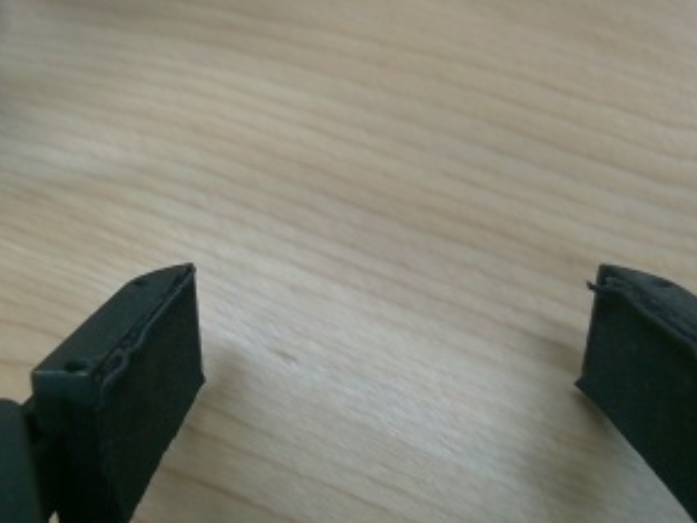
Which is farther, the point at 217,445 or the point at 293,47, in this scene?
the point at 293,47

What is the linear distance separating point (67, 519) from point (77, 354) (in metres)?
0.019

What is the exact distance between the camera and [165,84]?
0.144 meters

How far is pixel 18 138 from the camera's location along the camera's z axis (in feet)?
0.451

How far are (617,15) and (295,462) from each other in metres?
0.148

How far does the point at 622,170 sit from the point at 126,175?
120mm

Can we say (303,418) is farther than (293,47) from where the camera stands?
No

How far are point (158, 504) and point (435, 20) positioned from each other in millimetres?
140

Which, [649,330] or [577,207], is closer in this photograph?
[649,330]

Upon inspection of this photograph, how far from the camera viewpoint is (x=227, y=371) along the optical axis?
0.108m

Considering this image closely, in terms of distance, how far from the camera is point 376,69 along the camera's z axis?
145mm

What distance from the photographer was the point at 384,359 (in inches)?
4.25

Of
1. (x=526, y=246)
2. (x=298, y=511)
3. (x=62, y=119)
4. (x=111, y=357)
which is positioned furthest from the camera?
(x=62, y=119)

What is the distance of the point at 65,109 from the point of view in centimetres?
14.1

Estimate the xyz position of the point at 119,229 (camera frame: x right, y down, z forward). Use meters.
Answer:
(-0.053, -0.007, 0.124)

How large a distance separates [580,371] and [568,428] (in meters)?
0.012

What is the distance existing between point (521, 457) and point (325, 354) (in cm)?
4.2

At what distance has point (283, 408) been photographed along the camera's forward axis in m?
0.104

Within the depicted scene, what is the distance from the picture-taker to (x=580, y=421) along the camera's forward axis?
0.101 metres

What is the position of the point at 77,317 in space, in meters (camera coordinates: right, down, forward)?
(-0.058, 0.012, 0.114)

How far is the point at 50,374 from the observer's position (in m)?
0.059

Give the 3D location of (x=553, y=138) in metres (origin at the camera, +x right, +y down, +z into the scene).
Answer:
(0.051, -0.030, 0.132)

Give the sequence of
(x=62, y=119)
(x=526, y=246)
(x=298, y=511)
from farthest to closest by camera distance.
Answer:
(x=62, y=119)
(x=526, y=246)
(x=298, y=511)
